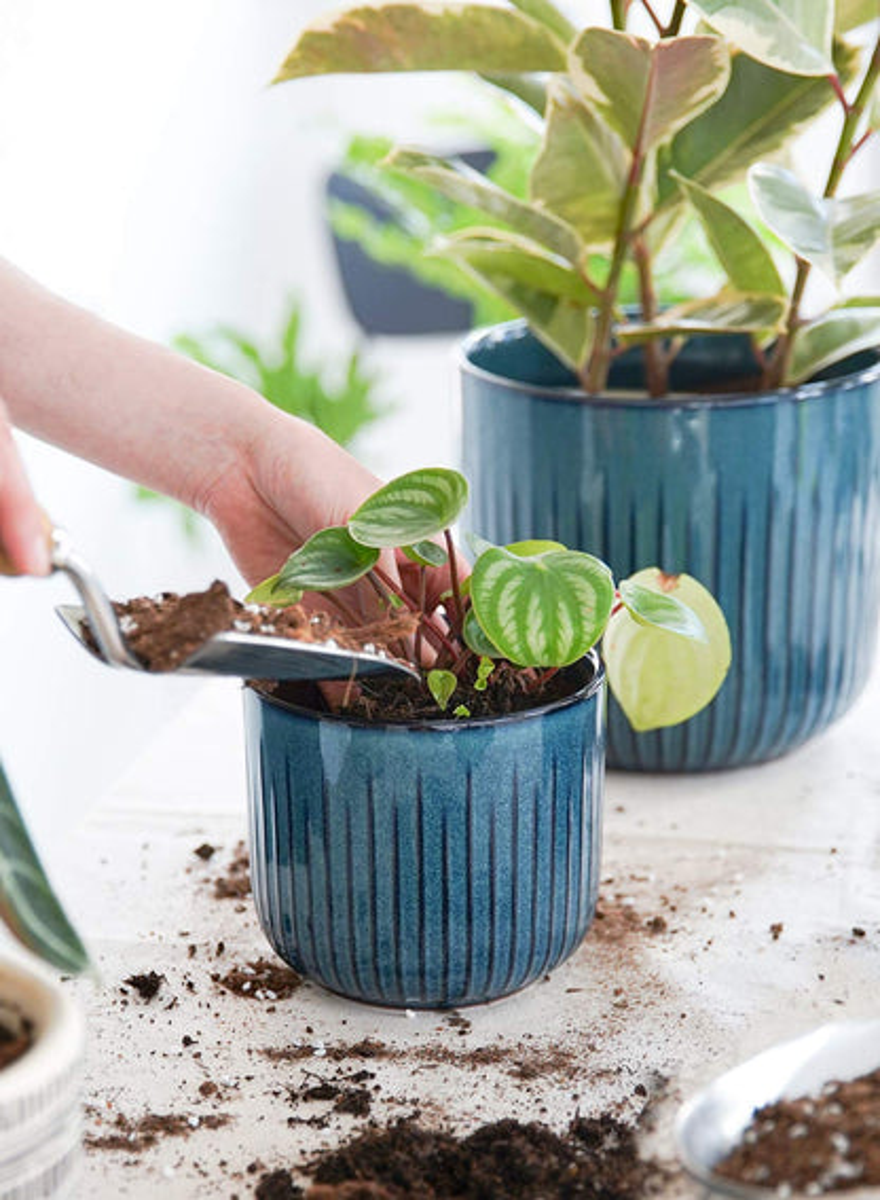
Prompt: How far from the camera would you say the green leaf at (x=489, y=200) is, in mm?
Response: ~1180 millimetres.

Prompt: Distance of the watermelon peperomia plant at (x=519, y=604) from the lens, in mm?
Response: ~943 millimetres.

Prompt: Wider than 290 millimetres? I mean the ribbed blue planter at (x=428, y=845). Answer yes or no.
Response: No.

